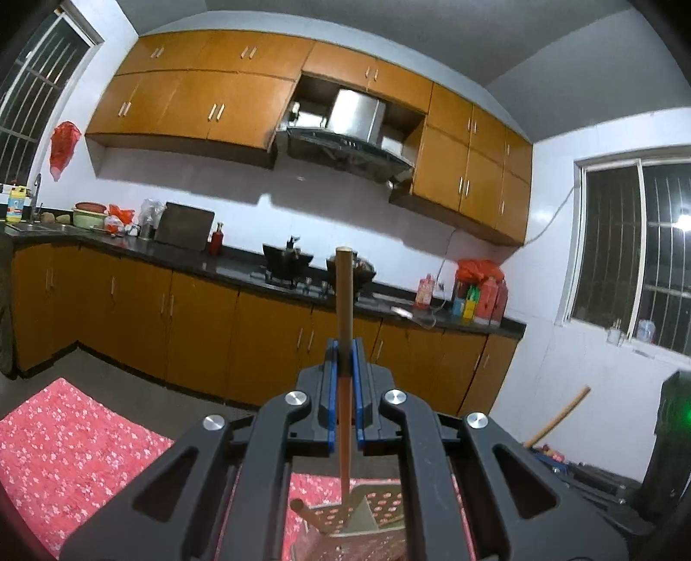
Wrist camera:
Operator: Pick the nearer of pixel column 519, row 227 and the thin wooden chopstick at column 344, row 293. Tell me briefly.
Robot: The thin wooden chopstick at column 344, row 293 is in front.
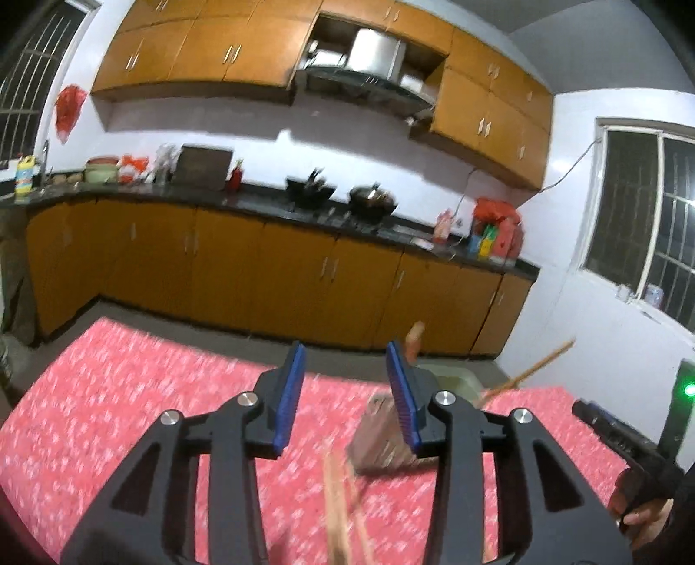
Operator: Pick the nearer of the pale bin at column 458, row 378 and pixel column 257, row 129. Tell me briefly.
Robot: The pale bin at column 458, row 378 is in front.
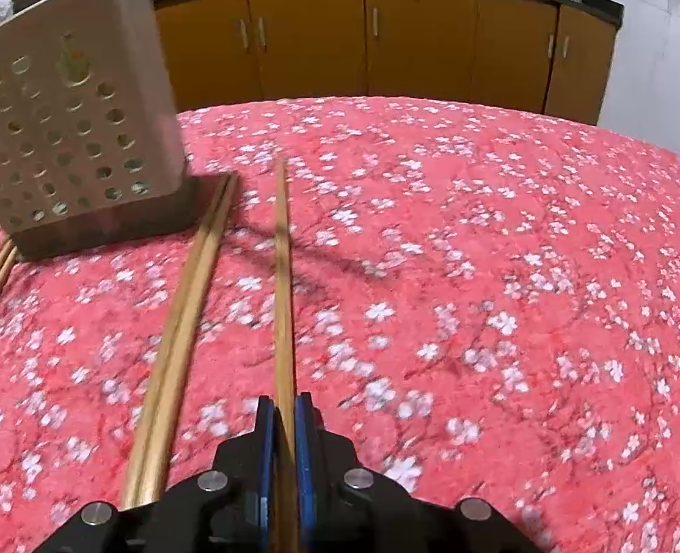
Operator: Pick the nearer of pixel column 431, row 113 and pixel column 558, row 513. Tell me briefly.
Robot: Pixel column 558, row 513 is in front.
